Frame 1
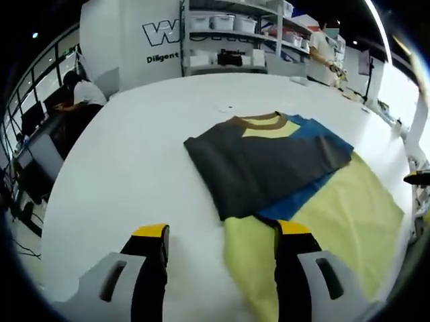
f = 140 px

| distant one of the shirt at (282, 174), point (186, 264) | The shirt at (282, 174). |
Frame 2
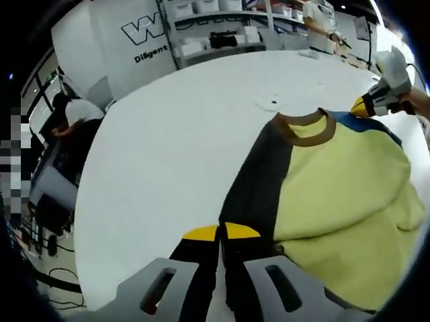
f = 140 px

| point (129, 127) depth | 31.0 cm. |
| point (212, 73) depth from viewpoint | 45.6 cm. |
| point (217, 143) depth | 20.6 cm. |
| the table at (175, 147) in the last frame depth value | 21.9 cm. |
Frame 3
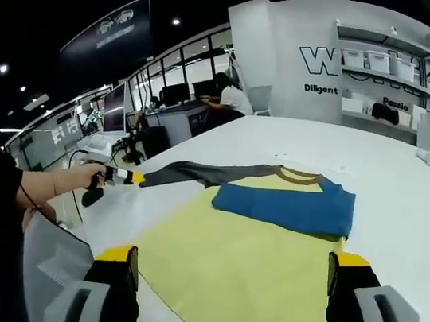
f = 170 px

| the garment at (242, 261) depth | 22.7 cm. |
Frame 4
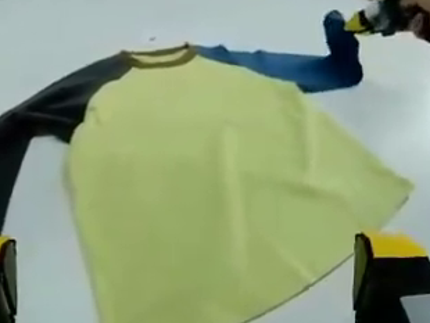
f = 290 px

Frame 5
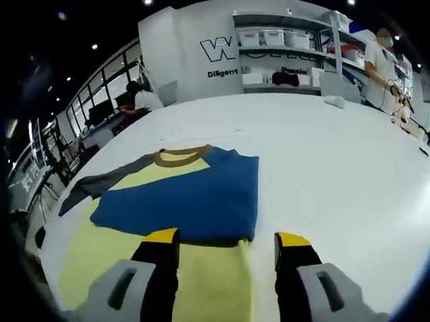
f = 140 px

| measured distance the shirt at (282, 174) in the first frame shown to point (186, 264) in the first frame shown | 15.9 cm. |
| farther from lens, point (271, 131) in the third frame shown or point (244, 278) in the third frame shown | Point (271, 131) in the third frame shown. |
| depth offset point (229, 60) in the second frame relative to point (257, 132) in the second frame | 37.0 cm. |
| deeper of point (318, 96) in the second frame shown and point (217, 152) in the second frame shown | Point (318, 96) in the second frame shown. |
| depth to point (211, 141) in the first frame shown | 23.5 cm. |
